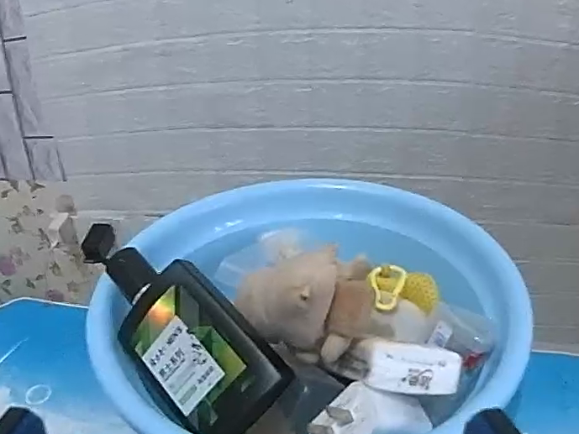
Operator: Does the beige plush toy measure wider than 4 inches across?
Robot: no
